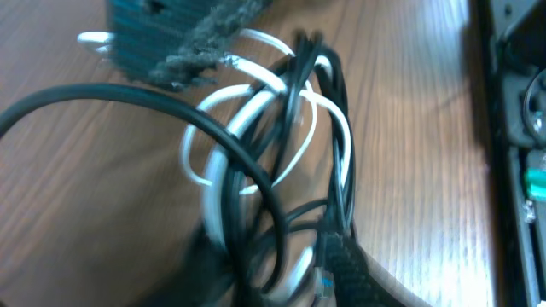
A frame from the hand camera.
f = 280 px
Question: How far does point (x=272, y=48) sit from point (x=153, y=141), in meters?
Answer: Around 0.172 m, point to point.

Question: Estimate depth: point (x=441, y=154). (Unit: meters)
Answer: The camera is 0.258 m from point (x=441, y=154).

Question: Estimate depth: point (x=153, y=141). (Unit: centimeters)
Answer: Approximately 28.2 cm.

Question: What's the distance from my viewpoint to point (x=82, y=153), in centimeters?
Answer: I'd say 28.2 cm.

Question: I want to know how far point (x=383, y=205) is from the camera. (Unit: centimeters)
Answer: Roughly 24.2 cm.

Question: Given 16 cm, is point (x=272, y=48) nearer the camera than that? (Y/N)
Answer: N

